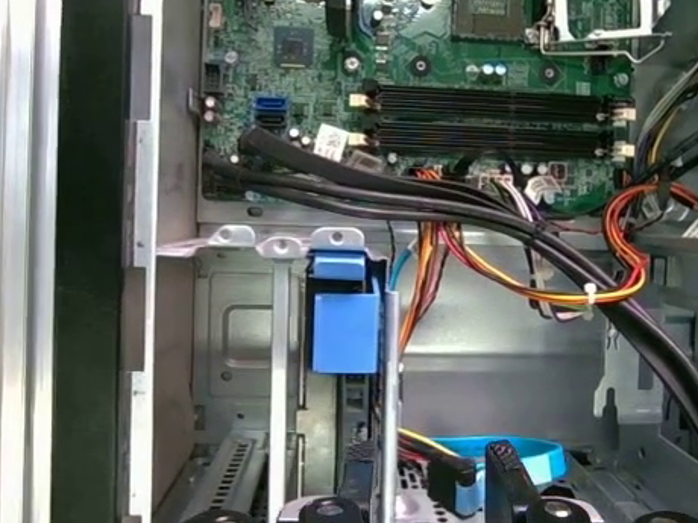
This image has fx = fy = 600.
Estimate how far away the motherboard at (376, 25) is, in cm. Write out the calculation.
Actual span ≈ 21.6 cm
Opposite edges: (205, 19), (589, 34)
Span in pixels = sqrt((589 - 205)^2 + (34 - 19)^2) = 384 px
Distance from the camera = focal length * actual span / span in pixels = 600 * 21.6 / 384 = 33.8 cm
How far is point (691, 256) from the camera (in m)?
0.289
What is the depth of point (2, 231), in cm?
33.6
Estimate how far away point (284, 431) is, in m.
0.200
